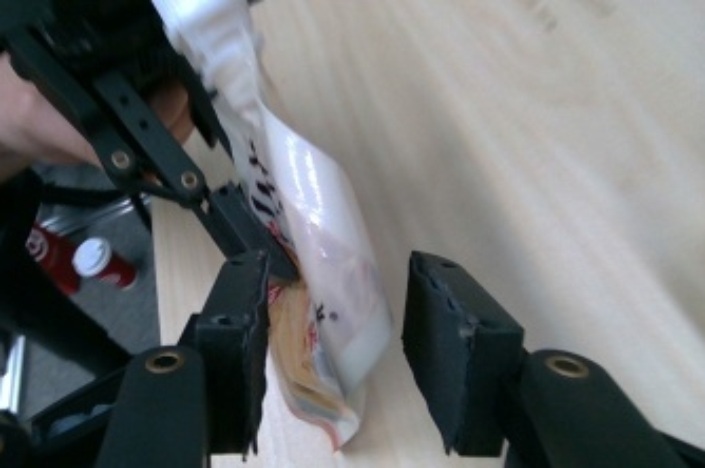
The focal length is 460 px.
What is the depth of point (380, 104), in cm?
27.4
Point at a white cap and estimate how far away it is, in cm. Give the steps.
Position in the image: (93, 254)
Opposite edges: (77, 271), (107, 241)
Apparent span = sqrt((107 - 77)**2 + (271 - 241)**2) = 42 px
Real span ~ 9.5 cm
Depth = focal length * real span / apparent span = 460 * 9.5 / 42 = 104.0 cm
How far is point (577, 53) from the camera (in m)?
0.240
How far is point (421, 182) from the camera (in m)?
0.241
